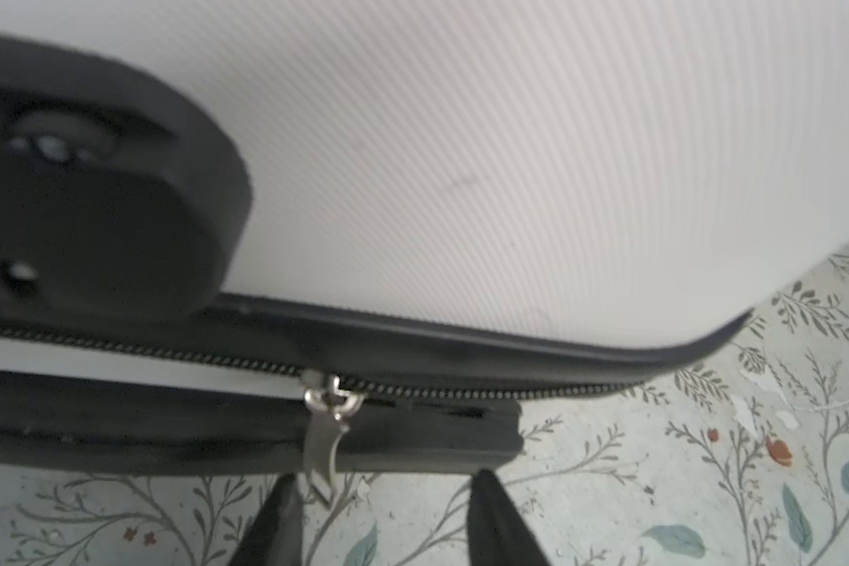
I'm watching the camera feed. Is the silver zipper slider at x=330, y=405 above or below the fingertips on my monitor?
Above.
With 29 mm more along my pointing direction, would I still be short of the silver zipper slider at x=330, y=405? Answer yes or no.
No.
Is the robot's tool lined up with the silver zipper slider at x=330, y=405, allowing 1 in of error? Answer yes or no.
Yes.
